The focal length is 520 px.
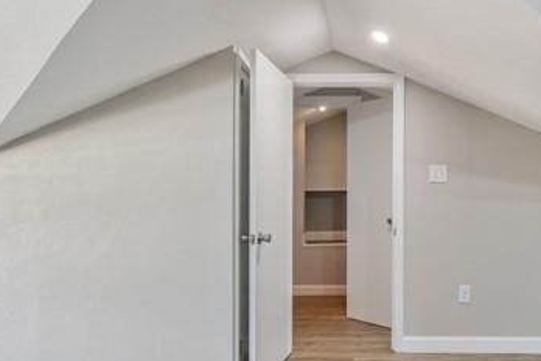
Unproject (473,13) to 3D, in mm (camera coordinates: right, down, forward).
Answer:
(871, -719, 2166)

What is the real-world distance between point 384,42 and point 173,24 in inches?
52.0

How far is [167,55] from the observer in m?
2.70

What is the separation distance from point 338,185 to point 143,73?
353 cm

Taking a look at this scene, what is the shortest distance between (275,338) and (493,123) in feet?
6.78

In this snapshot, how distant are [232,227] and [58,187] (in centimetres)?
96

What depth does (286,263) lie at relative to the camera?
340 centimetres

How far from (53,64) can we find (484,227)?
2.77 meters

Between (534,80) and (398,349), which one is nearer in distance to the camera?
(534,80)

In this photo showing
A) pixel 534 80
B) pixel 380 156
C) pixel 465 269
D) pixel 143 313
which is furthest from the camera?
pixel 380 156

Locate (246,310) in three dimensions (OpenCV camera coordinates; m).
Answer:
(-0.14, 0.78, 3.17)

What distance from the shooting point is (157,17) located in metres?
2.32

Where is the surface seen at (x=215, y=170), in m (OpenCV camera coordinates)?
(-0.29, -0.05, 2.92)

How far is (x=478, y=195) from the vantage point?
138 inches

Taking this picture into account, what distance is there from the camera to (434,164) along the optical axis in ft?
11.8

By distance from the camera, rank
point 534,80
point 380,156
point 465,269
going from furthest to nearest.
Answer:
point 380,156 → point 465,269 → point 534,80

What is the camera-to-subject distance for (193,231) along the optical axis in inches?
115

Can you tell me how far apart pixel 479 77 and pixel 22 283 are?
2.77 metres

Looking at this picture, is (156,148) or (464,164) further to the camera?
(464,164)

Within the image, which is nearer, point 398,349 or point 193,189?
point 193,189

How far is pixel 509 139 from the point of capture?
347 centimetres

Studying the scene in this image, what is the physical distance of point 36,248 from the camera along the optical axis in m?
3.02

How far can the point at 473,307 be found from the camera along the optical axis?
3.47 m
